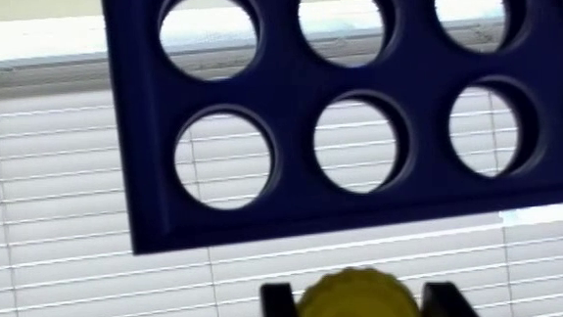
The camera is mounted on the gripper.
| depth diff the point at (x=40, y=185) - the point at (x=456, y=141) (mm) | -106 |
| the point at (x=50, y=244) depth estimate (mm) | 671 |
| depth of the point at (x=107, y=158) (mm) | 692 |
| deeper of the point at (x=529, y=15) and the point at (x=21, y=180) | point at (x=21, y=180) |
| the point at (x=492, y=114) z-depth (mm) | 790 |
